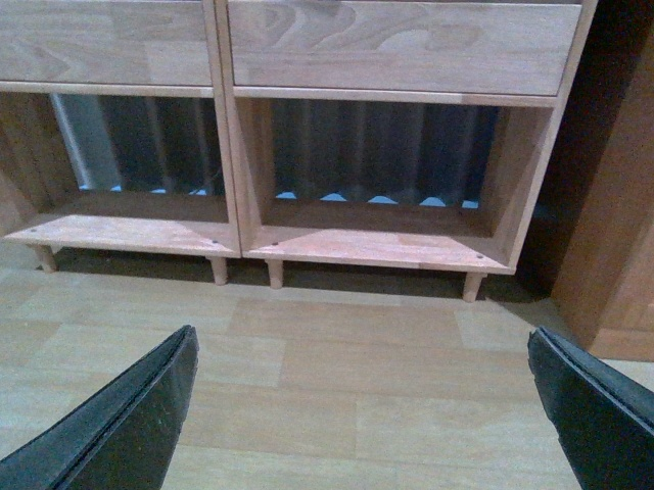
- camera to the spot at (401, 335) distance pls
I need it in centimeters.
- 85.8 centimetres
- Compute the depth of the spot at (543, 156) in camera coordinates. I need it in centimeters.
- 74.6 centimetres
- How much distance lies between the spot at (401, 335) and the spot at (133, 226), point to point? I need it in centimeters.
- 70.4 centimetres
